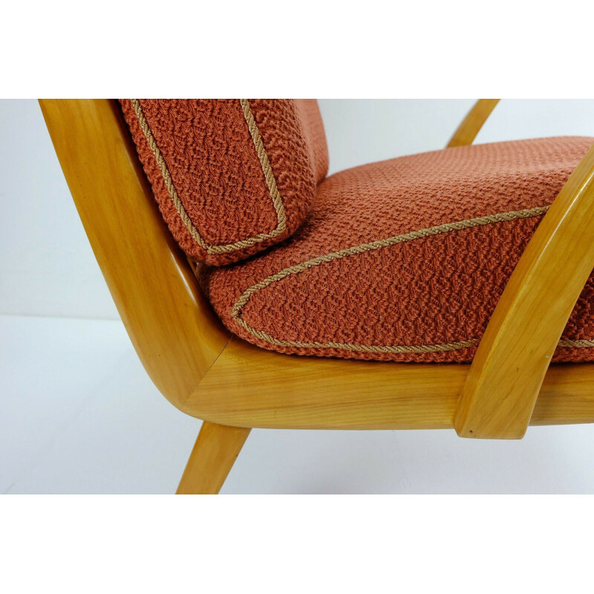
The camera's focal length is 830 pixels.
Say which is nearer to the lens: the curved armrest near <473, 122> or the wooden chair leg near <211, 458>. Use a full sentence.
Of the curved armrest near <473, 122> and the wooden chair leg near <211, 458>, the camera is closer to the wooden chair leg.

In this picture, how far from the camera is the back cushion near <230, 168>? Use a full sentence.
The distance between the lens and the back cushion near <230, 168> is 62.2 cm.

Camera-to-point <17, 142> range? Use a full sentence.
From where the picture was taken, point <17, 142> is about 146.8 cm away.

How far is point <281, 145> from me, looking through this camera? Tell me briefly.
From the lens, point <281, 145> is about 62.6 cm away.

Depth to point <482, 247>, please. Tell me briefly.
In camera coordinates, point <482, 247> has a depth of 63.8 cm.

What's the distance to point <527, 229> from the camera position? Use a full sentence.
Relative to the camera, point <527, 229> sits at a depth of 63.6 cm.

